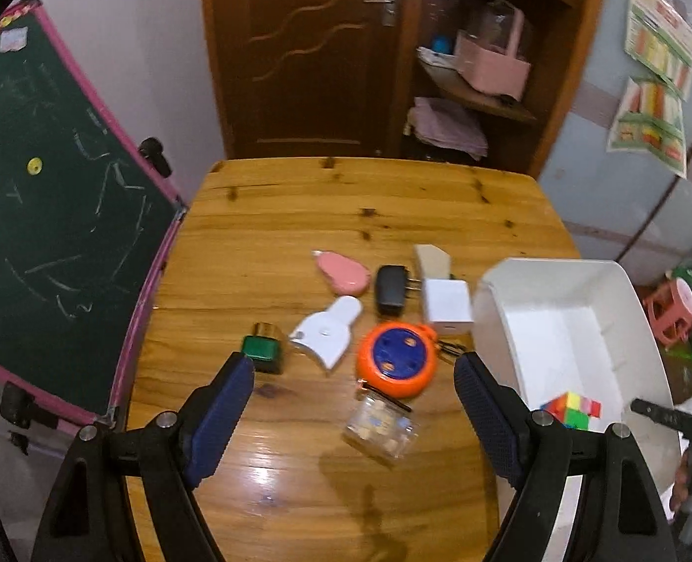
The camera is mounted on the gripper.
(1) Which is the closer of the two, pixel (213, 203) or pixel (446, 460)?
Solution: pixel (446, 460)
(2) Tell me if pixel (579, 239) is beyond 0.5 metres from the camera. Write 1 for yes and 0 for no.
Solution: 1
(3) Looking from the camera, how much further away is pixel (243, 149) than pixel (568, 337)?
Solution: roughly 1.12 metres
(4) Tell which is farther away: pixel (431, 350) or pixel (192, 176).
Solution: pixel (192, 176)
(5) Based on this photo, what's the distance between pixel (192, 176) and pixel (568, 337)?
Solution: roughly 1.36 metres
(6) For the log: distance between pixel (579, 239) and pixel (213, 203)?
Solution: roughly 1.30 metres
